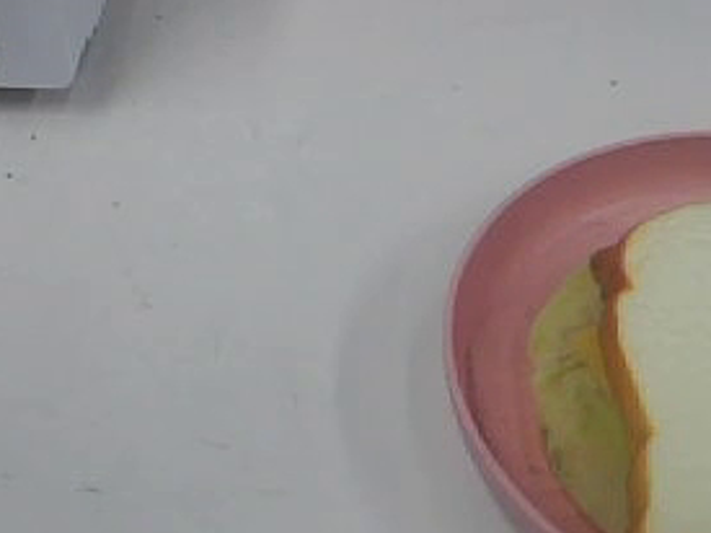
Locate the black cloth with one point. Can't see any black cloth
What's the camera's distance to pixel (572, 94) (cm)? 55
